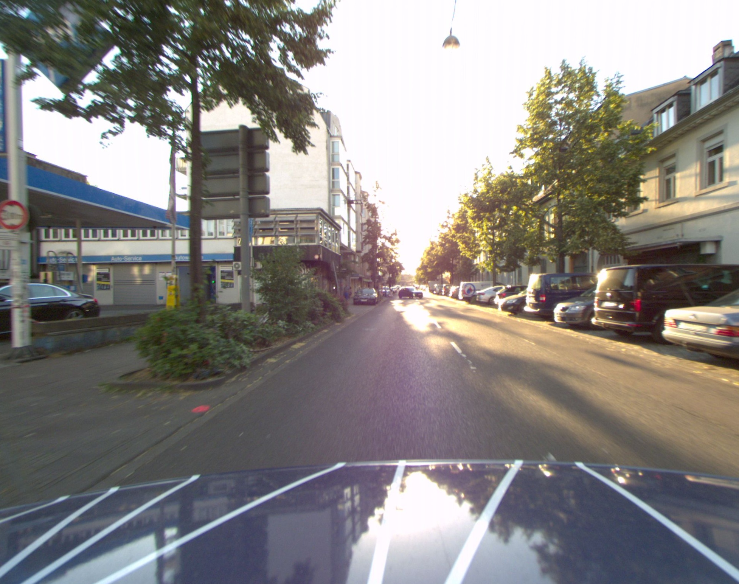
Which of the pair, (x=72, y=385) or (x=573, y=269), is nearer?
(x=72, y=385)

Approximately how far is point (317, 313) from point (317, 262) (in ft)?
57.7

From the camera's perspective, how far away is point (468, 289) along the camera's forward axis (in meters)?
30.0

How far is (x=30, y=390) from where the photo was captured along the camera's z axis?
20.1 ft

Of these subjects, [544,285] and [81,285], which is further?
[81,285]

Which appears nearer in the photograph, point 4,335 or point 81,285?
point 4,335

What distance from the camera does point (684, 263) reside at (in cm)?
1467

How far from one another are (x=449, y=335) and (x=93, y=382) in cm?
861

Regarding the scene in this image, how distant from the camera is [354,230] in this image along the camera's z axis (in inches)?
1705

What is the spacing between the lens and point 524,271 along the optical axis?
34327 mm

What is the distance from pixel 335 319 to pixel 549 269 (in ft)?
71.6

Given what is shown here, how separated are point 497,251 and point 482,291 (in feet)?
16.2

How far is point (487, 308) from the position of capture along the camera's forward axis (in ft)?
76.9

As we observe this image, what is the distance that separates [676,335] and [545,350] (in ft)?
9.13

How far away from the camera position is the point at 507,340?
970 centimetres

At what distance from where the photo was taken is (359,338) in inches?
434

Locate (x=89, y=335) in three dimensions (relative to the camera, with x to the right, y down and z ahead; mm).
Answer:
(-6446, 1001, 8772)

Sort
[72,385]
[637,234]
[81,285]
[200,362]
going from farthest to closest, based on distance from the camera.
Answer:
[637,234] → [81,285] → [72,385] → [200,362]

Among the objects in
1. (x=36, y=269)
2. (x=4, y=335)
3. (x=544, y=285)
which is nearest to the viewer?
(x=4, y=335)

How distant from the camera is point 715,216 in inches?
481

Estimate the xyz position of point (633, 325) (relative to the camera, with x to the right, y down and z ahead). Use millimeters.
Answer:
(6323, 785, 7596)

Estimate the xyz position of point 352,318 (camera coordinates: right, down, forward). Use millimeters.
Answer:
(-729, 1347, 17958)

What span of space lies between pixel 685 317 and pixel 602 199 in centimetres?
1066
